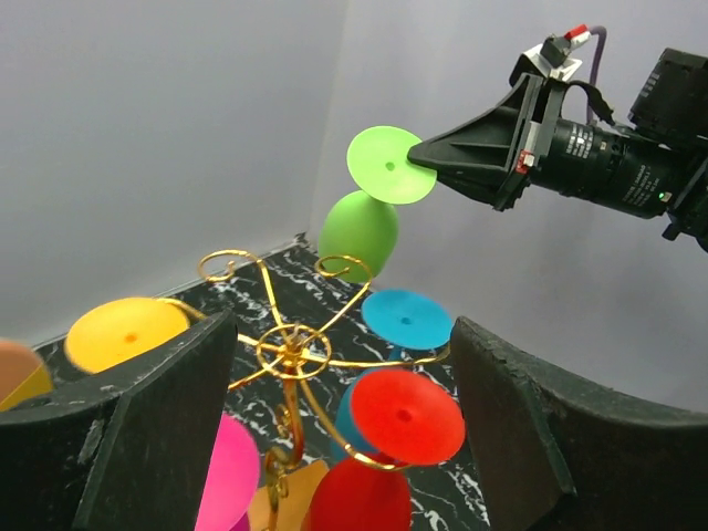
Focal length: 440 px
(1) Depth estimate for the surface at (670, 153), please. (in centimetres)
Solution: Depth: 33.2 centimetres.
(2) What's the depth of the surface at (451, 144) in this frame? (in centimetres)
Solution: Depth: 35.3 centimetres.
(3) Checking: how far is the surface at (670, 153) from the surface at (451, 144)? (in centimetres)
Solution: It comes to 16.7 centimetres.
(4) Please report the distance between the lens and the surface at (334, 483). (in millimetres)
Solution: It's about 315 millimetres away.
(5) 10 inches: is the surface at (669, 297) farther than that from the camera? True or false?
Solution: True.
